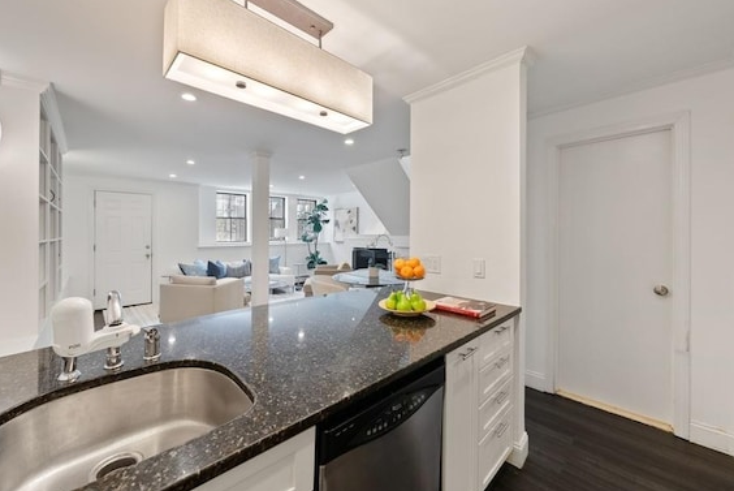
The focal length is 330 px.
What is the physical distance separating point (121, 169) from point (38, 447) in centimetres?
569

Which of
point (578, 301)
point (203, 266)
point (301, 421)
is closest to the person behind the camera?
point (301, 421)

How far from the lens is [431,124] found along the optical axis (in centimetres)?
235

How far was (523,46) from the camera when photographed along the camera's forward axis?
1841 mm

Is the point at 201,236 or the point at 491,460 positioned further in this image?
the point at 201,236

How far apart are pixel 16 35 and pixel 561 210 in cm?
378

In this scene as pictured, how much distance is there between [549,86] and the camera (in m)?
2.35

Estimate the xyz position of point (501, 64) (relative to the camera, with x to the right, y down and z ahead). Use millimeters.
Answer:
(783, -1066, 1963)

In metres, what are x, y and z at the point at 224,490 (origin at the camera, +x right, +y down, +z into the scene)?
(-0.29, 0.49, 0.64)

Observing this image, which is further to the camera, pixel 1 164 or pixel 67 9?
pixel 1 164

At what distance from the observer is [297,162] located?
188 inches

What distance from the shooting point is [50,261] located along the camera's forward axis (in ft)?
9.59

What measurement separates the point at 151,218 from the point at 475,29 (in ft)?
21.9

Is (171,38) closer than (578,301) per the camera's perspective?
Yes

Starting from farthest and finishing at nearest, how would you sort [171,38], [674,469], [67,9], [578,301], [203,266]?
[203,266]
[578,301]
[674,469]
[67,9]
[171,38]

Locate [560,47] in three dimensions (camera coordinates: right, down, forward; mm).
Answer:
(1067, -1104, 1877)

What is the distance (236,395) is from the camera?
3.24 feet

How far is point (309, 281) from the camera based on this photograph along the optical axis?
480cm

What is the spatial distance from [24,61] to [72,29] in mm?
652

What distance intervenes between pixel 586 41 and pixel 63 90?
11.4 ft

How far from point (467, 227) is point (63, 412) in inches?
80.5

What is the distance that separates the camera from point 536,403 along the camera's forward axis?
2.62 metres

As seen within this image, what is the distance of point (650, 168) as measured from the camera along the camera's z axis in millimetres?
2418
